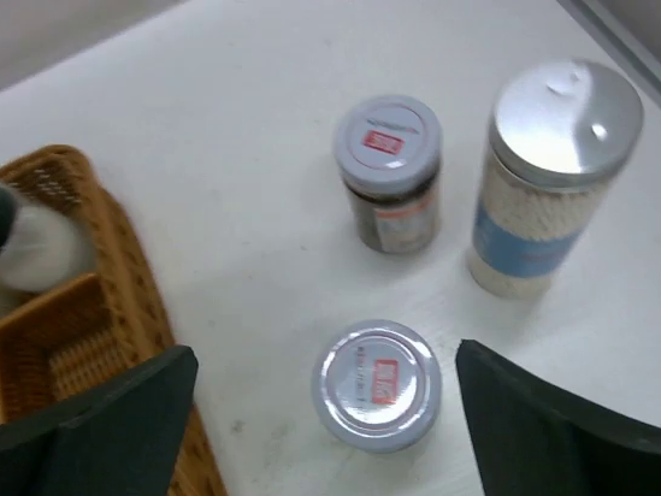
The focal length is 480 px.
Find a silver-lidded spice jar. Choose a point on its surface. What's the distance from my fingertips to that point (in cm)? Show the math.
Where the fingertips would meet: pixel (324, 354), depth ≈ 14.9 cm
Silver-lidded spice jar: pixel (567, 120), depth ≈ 18.7 cm
Ahead = object depth - fingertip depth = 18.7 - 14.9 = 3.8 cm
Right of the fingertips ≈ 9.6 cm
Down from the fingertips ≈ -8.8 cm
Distance = sqrt(ahead^2 + right^2 + down^2) = sqrt(3.8^2 + 9.6^2 + (-8.8)^2) = 13.6 cm
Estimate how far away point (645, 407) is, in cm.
28.0
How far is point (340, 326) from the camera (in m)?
0.332
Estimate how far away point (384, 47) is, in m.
0.416
